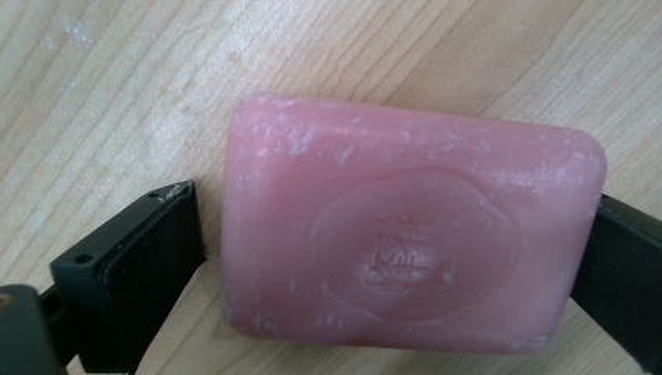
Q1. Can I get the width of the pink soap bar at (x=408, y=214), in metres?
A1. About 0.044m, judging by the image.

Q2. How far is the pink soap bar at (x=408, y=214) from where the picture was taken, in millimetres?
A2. The camera is 59mm from the pink soap bar at (x=408, y=214).

